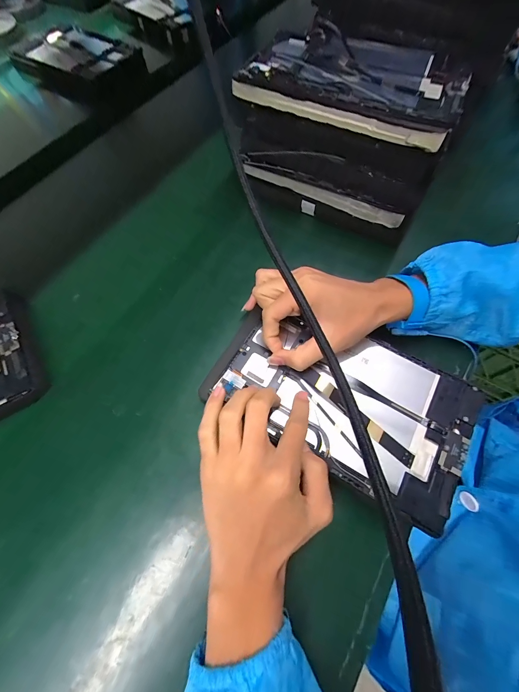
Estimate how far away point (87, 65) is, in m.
0.57
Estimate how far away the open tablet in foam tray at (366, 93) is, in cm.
33.9
